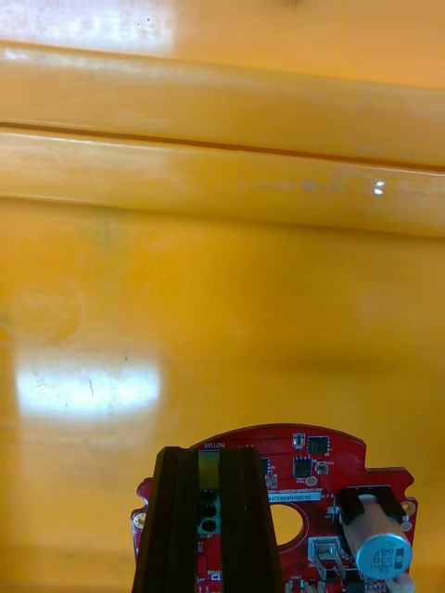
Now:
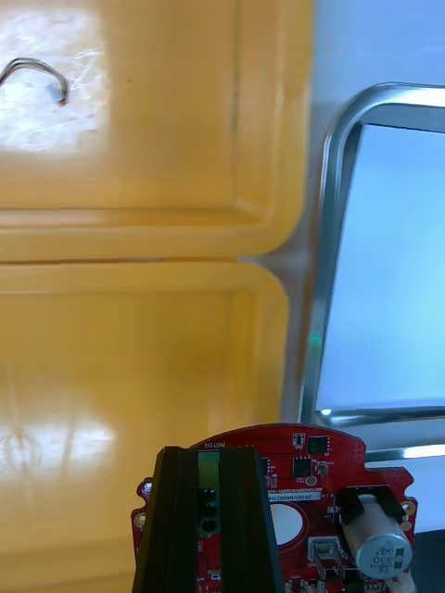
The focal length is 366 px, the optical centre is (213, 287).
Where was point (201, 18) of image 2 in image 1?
out of view
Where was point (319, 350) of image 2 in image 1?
out of view
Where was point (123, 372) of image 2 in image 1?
[418, 366]
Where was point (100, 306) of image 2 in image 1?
[426, 268]
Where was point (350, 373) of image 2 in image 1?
out of view
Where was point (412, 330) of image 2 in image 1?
out of view
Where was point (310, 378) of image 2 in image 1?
out of view
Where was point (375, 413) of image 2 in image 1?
out of view
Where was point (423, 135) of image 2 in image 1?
out of view
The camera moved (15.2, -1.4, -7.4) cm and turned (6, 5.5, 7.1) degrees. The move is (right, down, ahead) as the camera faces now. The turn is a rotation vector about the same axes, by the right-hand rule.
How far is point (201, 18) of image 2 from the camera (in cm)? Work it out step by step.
In image 1: out of view, so can't triangulate
Depth ≈ 20.5 cm
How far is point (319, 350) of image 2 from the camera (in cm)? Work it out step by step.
In image 1: out of view, so can't triangulate
Depth ≈ 27.1 cm
